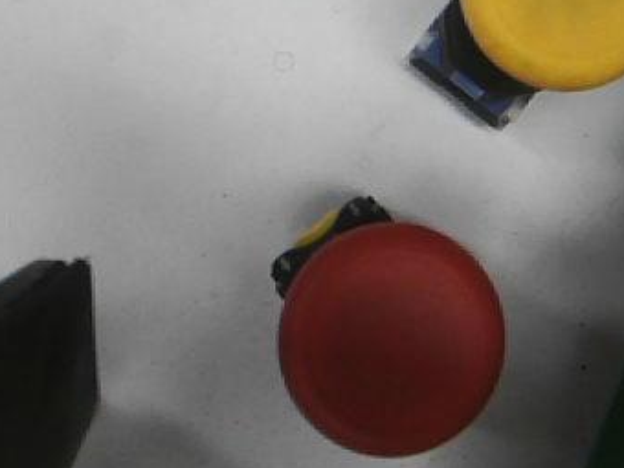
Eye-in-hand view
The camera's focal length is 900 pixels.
Operator: What is the depth value of the spot at (x=204, y=441) in inches?
Robot: around 9 in
Operator: camera to the spot at (x=432, y=289) distance pls
Use inches.
Robot: around 6 in
Operator: For this image, determine the depth of the spot at (x=155, y=131). Use inches.
Robot: around 9 in
Operator: The spot at (x=204, y=441) is how far from the spot at (x=155, y=131) in inches?
Robot: around 3 in
Operator: Which one is more in the foreground, the spot at (x=68, y=305) or the spot at (x=558, y=432)?
Robot: the spot at (x=68, y=305)
Operator: Give the depth of the spot at (x=571, y=226) relative to the camera. Use inches.
Robot: around 9 in
Operator: What's the depth to the spot at (x=206, y=66) in inches?
Robot: around 9 in
